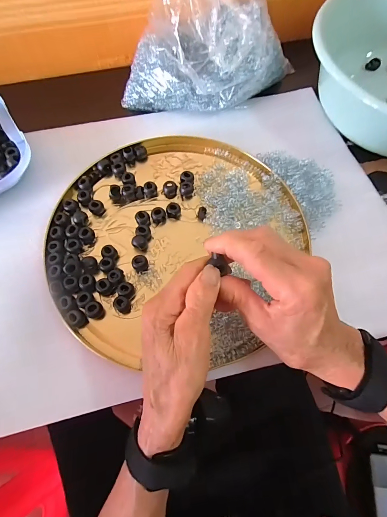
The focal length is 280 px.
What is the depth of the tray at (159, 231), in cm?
33.0
